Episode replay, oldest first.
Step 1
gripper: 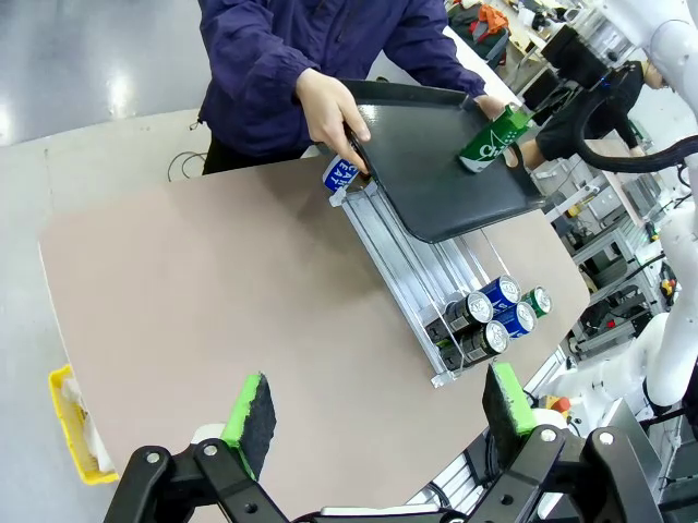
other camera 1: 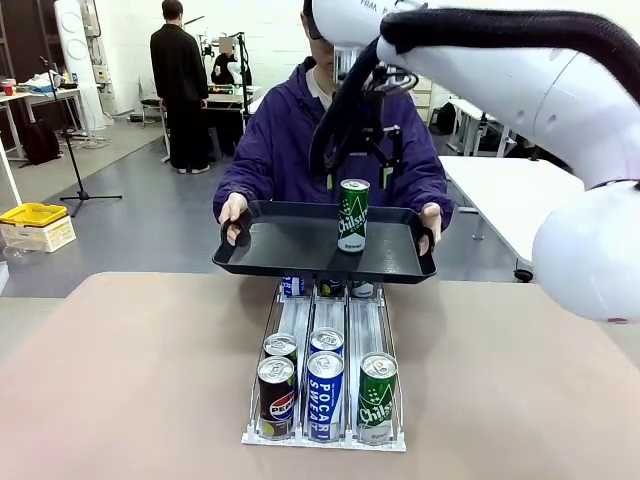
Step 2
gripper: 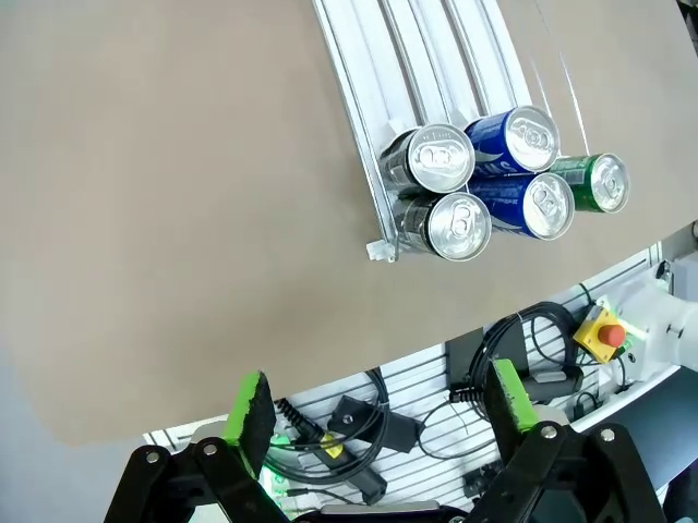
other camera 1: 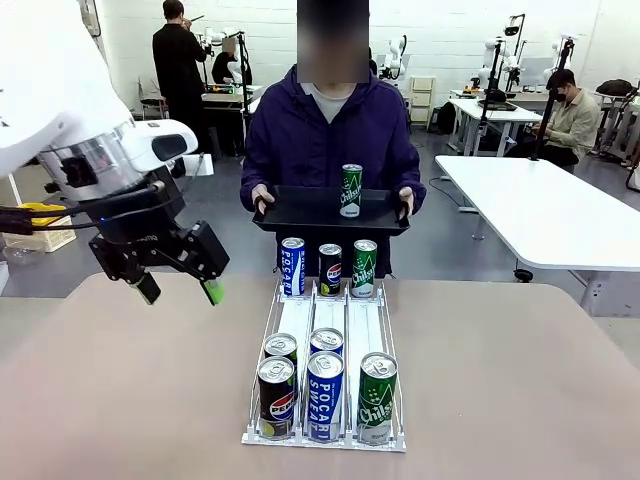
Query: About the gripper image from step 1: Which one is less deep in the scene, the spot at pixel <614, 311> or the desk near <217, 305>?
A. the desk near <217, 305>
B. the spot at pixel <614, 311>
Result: A.
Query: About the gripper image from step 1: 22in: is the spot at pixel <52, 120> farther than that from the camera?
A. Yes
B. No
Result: A.
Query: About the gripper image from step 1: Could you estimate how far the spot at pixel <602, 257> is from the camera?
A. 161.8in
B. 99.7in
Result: B.
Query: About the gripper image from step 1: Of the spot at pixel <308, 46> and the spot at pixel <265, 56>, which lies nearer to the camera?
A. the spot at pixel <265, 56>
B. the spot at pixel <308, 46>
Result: A.
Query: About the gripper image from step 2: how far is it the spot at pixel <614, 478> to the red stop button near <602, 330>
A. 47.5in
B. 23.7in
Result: B.
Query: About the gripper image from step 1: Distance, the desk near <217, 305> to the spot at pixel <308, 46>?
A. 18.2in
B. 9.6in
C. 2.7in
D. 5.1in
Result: A.
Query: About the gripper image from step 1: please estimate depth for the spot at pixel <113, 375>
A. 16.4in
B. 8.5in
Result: A.
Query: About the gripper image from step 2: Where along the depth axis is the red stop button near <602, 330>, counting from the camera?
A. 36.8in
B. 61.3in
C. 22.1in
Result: C.
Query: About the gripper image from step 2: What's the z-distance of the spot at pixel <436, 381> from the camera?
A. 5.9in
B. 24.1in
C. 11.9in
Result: B.
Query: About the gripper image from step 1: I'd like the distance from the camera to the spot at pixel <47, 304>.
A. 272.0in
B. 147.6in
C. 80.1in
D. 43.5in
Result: D.
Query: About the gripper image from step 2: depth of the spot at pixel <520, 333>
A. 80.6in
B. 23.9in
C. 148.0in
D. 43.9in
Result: B.
